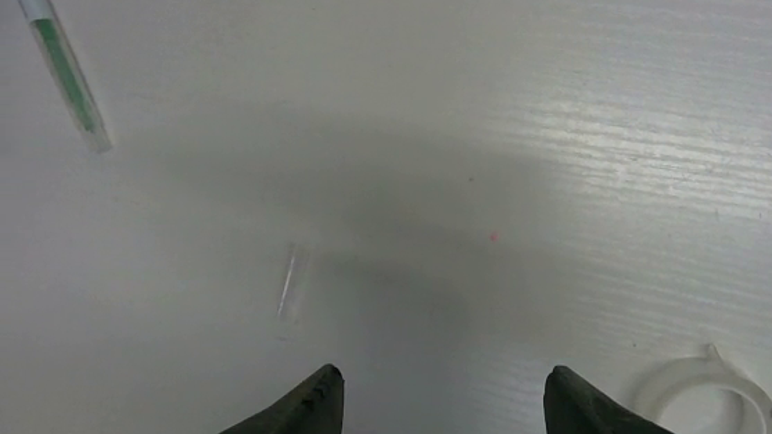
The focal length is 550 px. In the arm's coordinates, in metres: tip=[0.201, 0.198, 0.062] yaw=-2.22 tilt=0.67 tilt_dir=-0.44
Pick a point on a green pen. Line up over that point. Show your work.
Green pen: at (45, 33)
Spot straight below the gripper: (475, 316)
Offset right in the image ≈ -0.179 m
Offset up in the image ≈ 0.117 m
Image right, in the arm's axes = (cos(yaw), sin(yaw)) = (cos(-2.22), sin(-2.22)) = (-0.605, -0.797)
Image up, in the arm's axes = (-sin(yaw), cos(yaw)) = (0.797, -0.605)
Move = offset right × image right + offset up × image up = -0.179 × (-0.605, -0.797) + 0.117 × (0.797, -0.605) = (0.202, 0.072) m
Target = tip + move = (0.201, 0.198) + (0.202, 0.072) = (0.403, 0.270) m
Length of the move = √(0.202² + 0.072²) = 0.214 m
Lined up to begin with (within 0.02 m)? 0.214 ≥ 0.02, so no
